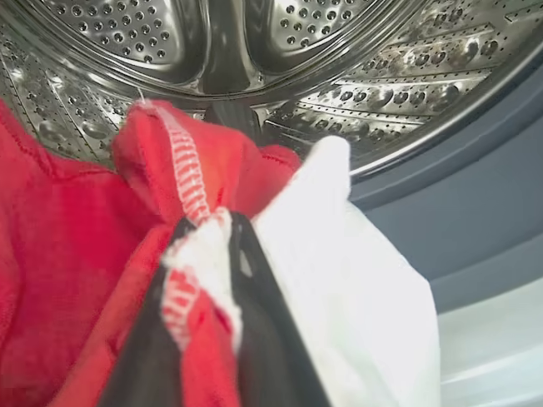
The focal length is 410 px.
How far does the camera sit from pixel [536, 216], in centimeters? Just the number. 15.9
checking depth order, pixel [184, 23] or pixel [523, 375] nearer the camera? pixel [523, 375]
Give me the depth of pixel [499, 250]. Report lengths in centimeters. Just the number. 16.2
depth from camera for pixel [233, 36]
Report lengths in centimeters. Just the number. 43.1
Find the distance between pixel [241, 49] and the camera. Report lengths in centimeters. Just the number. 44.0
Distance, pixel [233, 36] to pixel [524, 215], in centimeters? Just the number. 35.4
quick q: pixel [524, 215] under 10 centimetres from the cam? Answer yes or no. no
